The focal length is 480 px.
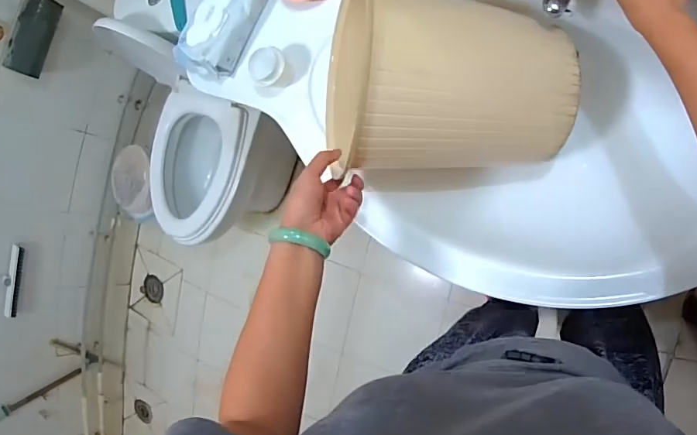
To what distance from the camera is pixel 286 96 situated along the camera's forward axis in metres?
0.716

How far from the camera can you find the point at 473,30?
0.470 m

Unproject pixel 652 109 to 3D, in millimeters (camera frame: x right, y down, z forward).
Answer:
(457, -159, 601)

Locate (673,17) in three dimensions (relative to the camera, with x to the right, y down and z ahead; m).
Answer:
(0.295, -0.184, 0.335)

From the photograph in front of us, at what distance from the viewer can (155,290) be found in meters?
2.002

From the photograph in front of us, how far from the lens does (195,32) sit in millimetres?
715

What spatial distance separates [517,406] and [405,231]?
39.6 centimetres

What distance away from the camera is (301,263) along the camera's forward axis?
47.9 cm

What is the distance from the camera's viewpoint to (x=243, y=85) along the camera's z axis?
75.2 centimetres

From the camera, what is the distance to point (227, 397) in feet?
1.436

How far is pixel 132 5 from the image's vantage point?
1.031 m

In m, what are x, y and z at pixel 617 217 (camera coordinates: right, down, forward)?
(0.379, 0.007, 0.600)

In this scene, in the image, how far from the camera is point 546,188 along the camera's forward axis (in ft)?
2.180
